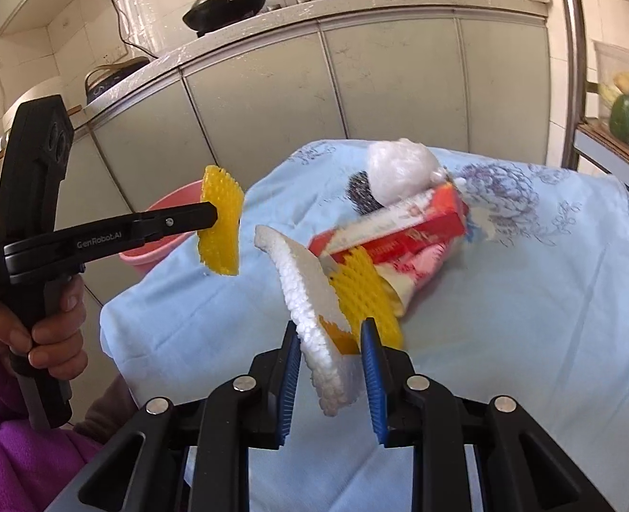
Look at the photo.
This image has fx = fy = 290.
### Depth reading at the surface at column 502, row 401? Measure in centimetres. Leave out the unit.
6.4

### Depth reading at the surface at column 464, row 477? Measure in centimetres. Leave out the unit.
4.2

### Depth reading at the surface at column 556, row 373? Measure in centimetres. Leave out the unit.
13.0

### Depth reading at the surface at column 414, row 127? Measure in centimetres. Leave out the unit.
77.6

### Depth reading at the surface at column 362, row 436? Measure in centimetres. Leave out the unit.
14.8

